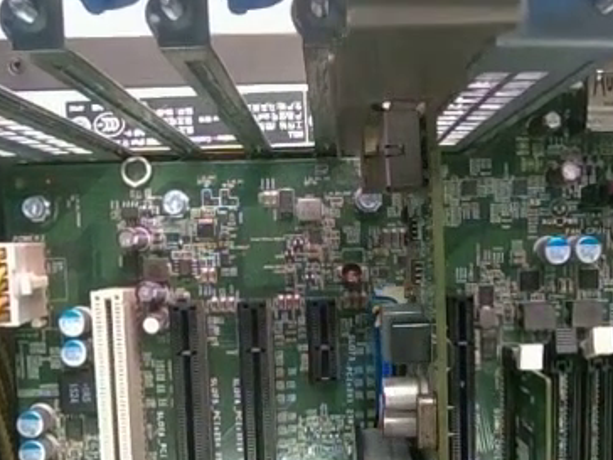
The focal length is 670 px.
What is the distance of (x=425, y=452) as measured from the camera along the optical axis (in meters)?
0.123

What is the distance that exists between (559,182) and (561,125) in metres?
0.017

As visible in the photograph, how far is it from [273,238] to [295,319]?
0.084 ft

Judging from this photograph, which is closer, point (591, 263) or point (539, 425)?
point (539, 425)

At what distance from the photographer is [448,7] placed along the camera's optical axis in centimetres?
9.1

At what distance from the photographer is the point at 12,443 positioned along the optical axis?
0.202 meters

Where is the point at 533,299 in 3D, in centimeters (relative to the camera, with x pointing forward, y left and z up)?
(20.1, -7.0, -2.1)

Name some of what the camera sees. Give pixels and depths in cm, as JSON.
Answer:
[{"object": "motherboard", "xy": [253, 378], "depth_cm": 20.1}]

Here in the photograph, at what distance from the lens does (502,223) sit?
202 mm

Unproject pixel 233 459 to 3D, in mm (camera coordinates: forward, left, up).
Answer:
(202, 23, -71)

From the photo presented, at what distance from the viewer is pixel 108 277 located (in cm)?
20.5

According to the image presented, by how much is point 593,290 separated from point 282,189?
10.2cm

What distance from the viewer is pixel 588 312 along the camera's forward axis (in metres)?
0.197

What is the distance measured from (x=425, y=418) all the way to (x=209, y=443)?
10.1 centimetres

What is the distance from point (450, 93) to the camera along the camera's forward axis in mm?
118

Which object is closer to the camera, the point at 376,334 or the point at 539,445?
the point at 539,445

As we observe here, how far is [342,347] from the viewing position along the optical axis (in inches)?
7.99
